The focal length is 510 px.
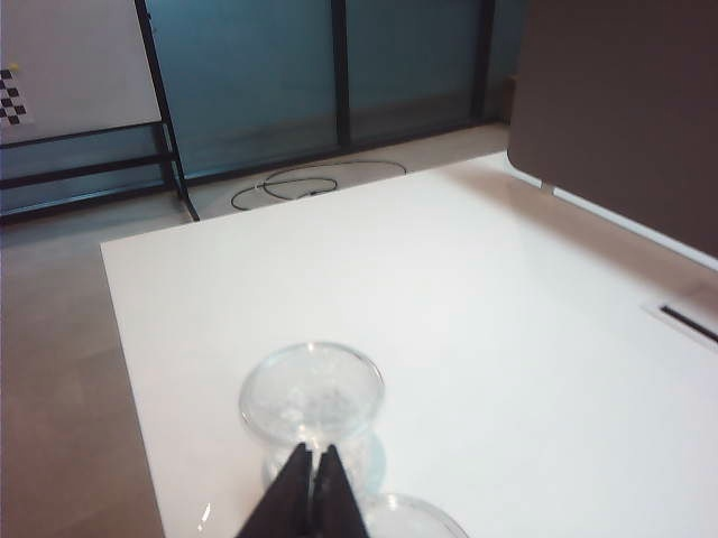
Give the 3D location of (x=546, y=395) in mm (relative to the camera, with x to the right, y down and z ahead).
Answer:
(177, 124, 498)

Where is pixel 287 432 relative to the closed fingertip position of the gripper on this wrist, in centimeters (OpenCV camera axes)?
(-3.9, 6.4, 21.9)

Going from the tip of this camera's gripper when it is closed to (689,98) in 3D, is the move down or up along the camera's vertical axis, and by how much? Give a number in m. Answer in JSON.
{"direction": "up", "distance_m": 0.245}

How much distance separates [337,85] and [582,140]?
222.3 centimetres

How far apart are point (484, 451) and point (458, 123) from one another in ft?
10.255

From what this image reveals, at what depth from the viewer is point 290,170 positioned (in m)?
2.871

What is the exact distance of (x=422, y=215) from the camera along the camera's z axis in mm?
842

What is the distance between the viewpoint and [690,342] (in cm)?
55.8

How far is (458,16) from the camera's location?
9.751ft

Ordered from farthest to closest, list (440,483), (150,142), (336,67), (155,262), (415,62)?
(415,62) → (336,67) → (150,142) → (155,262) → (440,483)

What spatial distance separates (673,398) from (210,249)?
0.611 m

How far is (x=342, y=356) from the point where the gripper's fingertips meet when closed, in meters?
0.271

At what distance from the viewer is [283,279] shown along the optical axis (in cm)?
68.6

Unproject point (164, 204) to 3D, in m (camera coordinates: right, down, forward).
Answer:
(-1.010, -0.316, 2.572)

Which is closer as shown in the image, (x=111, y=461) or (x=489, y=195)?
(x=489, y=195)

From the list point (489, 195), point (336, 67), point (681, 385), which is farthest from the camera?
point (336, 67)

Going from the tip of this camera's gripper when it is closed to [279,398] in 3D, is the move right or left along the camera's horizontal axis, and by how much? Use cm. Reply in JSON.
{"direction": "left", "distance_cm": 4.8}

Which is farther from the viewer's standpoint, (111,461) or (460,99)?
(460,99)

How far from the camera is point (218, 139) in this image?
8.684 ft

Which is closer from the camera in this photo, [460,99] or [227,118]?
[227,118]

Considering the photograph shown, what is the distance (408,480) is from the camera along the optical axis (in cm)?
42.1

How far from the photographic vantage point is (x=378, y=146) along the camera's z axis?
3.109 m

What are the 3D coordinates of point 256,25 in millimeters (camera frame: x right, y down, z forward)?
(-524, -1165, 2462)

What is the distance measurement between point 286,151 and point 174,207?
69.9 centimetres

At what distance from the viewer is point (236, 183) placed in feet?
8.973

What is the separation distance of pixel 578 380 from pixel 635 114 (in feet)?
1.315

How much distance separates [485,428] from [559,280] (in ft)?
0.920
